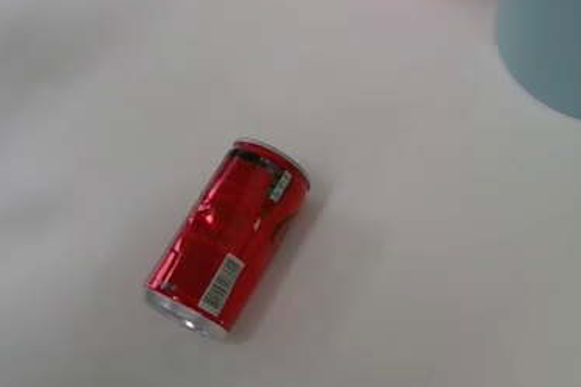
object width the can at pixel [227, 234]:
2 inches
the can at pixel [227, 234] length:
4 inches
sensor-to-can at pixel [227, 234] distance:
13 inches
